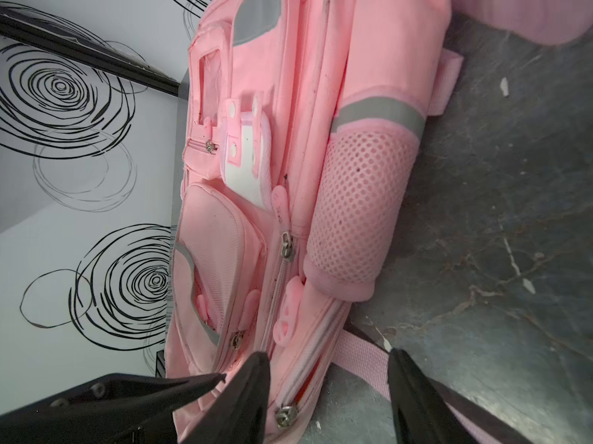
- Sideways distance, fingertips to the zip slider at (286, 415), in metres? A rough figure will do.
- About 0.02 metres to the left.
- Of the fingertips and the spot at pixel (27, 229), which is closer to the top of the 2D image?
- The spot at pixel (27, 229) is closer to the top edge than the fingertips.
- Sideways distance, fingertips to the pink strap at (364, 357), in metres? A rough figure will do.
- About 0.03 metres to the right.
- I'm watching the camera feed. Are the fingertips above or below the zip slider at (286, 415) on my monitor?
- In the camera image, the fingertips are above the zip slider at (286, 415).
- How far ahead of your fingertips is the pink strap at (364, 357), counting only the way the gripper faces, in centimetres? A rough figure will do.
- The pink strap at (364, 357): 5 centimetres.
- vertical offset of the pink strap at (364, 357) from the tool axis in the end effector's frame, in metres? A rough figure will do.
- The gripper should go 0.07 metres down.
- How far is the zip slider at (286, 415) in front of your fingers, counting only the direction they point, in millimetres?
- 15 millimetres ahead.
